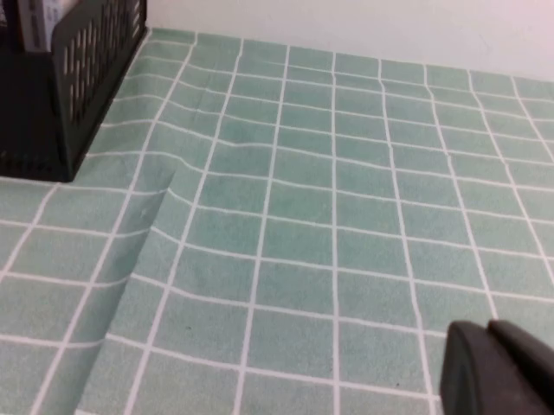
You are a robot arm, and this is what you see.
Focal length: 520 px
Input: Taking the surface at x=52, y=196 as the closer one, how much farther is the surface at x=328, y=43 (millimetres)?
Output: 217
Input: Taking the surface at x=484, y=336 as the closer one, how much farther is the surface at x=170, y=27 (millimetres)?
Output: 451
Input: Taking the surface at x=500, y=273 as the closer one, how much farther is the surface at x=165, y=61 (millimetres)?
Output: 161
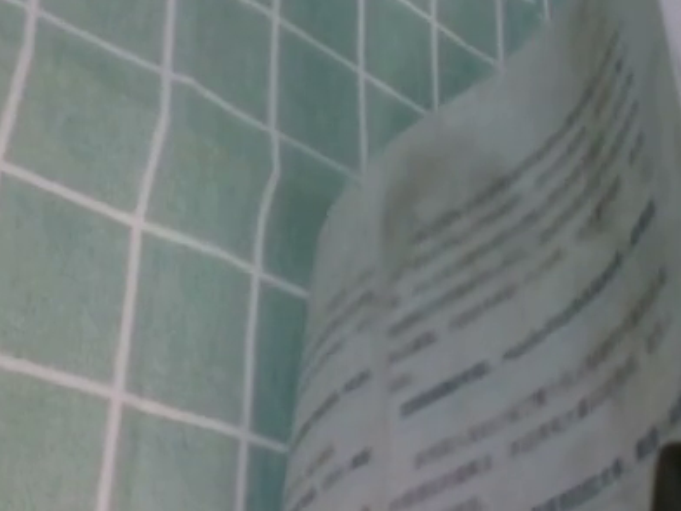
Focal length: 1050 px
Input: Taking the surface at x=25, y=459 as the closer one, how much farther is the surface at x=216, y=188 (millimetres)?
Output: 90
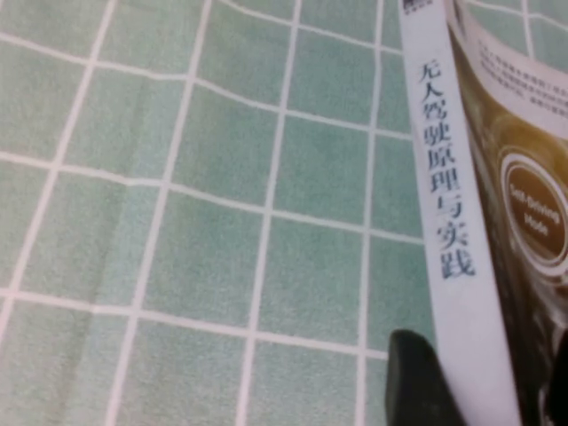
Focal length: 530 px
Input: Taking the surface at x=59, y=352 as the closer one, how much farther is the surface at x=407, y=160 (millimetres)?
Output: 71
